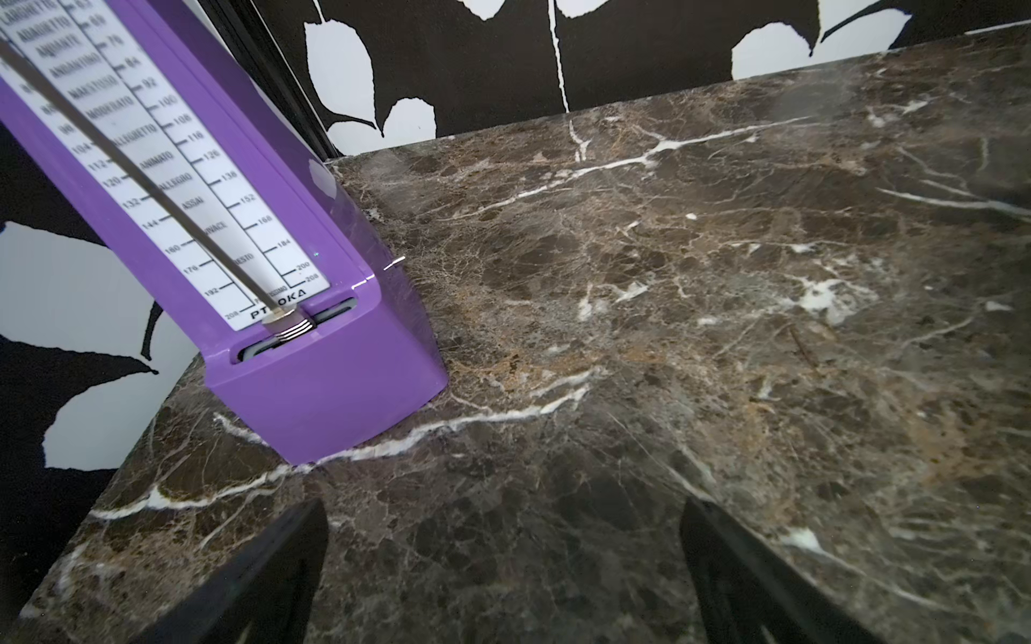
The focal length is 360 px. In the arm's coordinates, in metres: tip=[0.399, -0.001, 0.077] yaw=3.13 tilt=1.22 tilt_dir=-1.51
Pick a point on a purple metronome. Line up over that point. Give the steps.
Purple metronome: pixel (134, 108)
Where the gripper would land: (539, 564)
Offset right in the image ~ -0.095 m
Offset up in the image ~ 0.088 m
Image right, in the arm's axes = (cos(yaw), sin(yaw)) = (cos(3.13), sin(3.13)) = (-1.000, 0.012)
Image up, in the arm's axes = (-sin(yaw), cos(yaw)) = (-0.012, -1.000)
Move = offset right * image right + offset up * image up = -0.095 * (-1.000, 0.012) + 0.088 * (-0.012, -1.000) = (0.094, -0.089) m
Goal = tip + move = (0.399, -0.001) + (0.094, -0.089) = (0.493, -0.090) m
Length of the move = sqrt(0.094**2 + (-0.089)**2) = 0.129 m
Lined up to begin with (within 0.02 m)? 0.129 >= 0.02, so no
